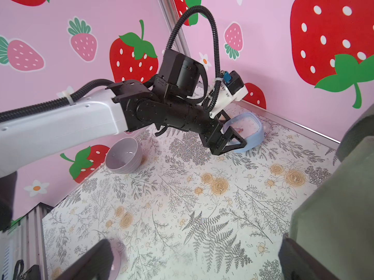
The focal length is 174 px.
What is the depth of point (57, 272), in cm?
44.9
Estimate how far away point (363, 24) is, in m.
0.268
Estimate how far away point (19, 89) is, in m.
0.449
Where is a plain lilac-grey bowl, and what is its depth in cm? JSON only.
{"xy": [124, 155], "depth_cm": 57.4}
